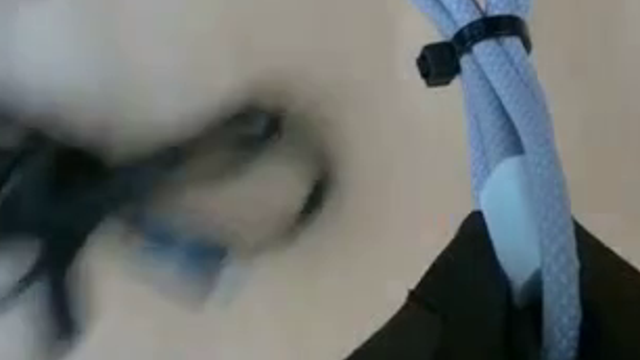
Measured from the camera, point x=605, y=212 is 18.1 cm away.
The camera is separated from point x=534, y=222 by 7.8 cm.
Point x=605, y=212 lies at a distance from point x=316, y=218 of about 8.8 cm.
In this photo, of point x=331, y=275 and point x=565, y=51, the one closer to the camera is point x=565, y=51.
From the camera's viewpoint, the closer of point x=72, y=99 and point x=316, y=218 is point x=316, y=218.
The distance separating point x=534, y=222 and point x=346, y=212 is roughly 13.6 cm.
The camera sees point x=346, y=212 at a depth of 21.2 cm.
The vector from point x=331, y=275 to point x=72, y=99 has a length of 11.6 cm.
